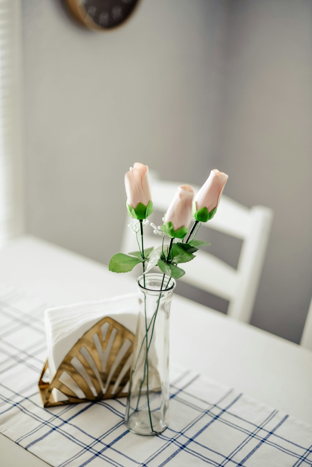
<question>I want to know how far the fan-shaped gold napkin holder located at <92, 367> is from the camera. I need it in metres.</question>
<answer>0.896 meters</answer>
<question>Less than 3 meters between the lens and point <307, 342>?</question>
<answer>Yes</answer>
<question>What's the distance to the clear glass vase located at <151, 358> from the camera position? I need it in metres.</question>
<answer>0.839 meters</answer>
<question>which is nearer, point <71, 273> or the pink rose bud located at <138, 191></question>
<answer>The pink rose bud located at <138, 191></answer>
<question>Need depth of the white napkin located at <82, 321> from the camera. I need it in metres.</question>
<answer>0.890 meters</answer>
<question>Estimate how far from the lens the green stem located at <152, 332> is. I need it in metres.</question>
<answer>0.827 meters</answer>
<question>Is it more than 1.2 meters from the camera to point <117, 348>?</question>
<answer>No</answer>
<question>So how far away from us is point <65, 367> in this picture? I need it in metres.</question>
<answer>0.875 meters</answer>
